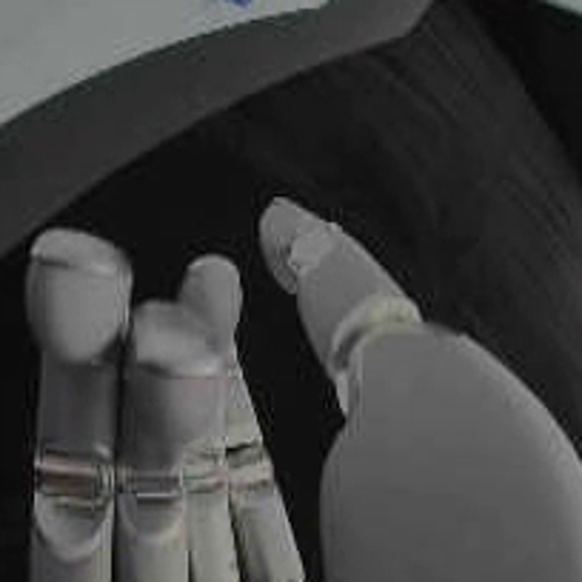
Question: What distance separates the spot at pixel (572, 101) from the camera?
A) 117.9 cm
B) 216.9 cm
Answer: B

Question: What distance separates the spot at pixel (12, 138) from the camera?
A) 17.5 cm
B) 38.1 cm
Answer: A

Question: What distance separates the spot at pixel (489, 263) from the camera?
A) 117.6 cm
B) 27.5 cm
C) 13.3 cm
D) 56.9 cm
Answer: A

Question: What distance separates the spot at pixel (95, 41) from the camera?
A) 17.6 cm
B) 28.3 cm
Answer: A

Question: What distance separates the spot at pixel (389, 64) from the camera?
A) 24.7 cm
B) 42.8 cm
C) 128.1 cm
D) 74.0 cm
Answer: C

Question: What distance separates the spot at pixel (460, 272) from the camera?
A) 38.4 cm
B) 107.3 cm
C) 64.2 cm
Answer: B

